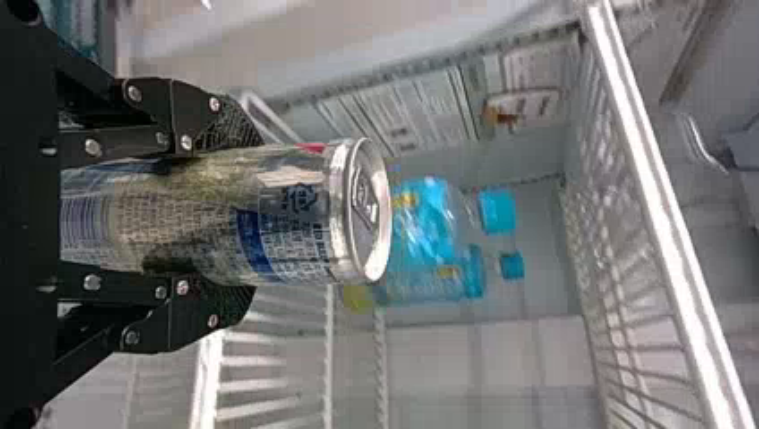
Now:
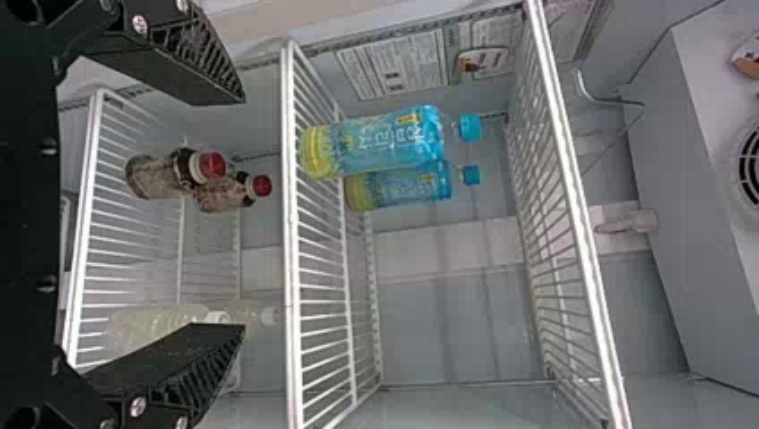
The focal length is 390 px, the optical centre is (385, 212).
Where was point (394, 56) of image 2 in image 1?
[397, 106]
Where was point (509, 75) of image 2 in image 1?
[563, 126]
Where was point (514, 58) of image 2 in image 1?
[570, 102]
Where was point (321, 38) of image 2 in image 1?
[289, 87]
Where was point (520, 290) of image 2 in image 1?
[588, 425]
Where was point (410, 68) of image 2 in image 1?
[422, 122]
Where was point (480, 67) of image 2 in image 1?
[520, 116]
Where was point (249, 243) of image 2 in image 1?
hidden
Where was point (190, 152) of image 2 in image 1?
hidden
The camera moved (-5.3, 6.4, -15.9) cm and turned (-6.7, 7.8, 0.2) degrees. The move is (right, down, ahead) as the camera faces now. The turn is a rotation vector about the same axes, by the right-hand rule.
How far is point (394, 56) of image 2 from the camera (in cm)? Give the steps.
Same point in image 1: (397, 106)
Lens distortion: small
Without the rotation = (397, 106) rotated by (6.7, -7.8, -0.2) degrees = (343, 54)
Shift in x = 343 − 394 = -51 px
Pixels from centre = 343 − 385 = -42 px
Depth = (focal length × move right − pixels from centre × move ahead) / shift = (390 × (-5.3) − (-42) × (-15.9)) / (-51) = (-2067 − 667.8) / (-51) = -2734.8 / (-51) = 53.6 cm
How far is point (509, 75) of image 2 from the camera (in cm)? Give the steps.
Same point in image 1: (563, 126)
Lens distortion: small
Without the rotation = (563, 126) rotated by (6.7, -7.8, -0.2) degrees = (506, 82)
Shift in y = 82 − 75 = 7 px, too small to triangulate
Depth by eye ≈ 59.1 cm
